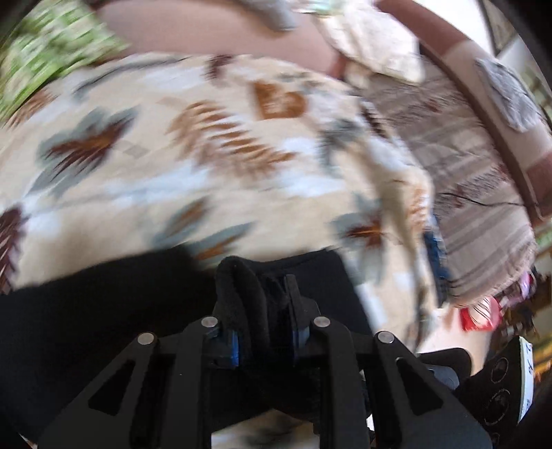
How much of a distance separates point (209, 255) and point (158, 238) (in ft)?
0.164

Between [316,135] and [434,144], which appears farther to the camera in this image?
[434,144]

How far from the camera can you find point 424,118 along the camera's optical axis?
40.7 cm

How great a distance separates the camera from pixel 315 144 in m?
0.326

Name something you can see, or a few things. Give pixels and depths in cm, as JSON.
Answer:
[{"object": "leaf blanket", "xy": [207, 155], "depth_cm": 23.3}]

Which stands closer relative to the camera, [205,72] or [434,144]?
[205,72]

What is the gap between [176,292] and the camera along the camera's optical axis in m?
0.142

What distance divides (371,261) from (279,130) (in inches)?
9.21

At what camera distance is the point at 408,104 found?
43.2 cm

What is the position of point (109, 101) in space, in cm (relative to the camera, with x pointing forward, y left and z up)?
(19.9, 21.7, 17.4)

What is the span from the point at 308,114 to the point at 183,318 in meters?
0.364

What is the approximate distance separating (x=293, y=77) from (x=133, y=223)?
0.448 metres

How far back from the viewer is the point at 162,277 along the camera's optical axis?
0.470 feet

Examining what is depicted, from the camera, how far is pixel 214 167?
230 millimetres

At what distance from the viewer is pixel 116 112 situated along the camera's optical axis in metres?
0.199

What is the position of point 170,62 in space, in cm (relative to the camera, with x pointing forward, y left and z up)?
(28.2, 17.8, 30.7)

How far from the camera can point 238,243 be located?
0.670 feet

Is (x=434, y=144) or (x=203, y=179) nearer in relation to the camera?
(x=203, y=179)
